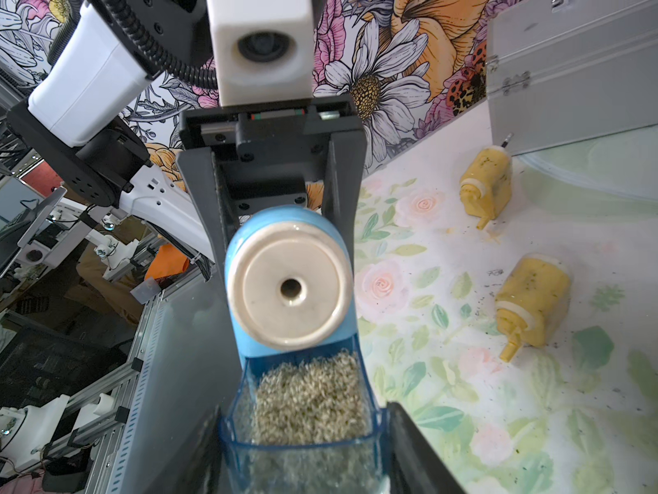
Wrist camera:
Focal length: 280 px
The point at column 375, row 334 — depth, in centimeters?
43.2 centimeters
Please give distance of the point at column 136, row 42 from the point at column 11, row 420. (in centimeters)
87.9 centimeters
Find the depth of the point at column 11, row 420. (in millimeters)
560 millimeters
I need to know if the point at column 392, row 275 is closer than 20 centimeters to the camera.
no
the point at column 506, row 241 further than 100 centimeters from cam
no
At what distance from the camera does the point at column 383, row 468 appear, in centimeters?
8.0 centimeters
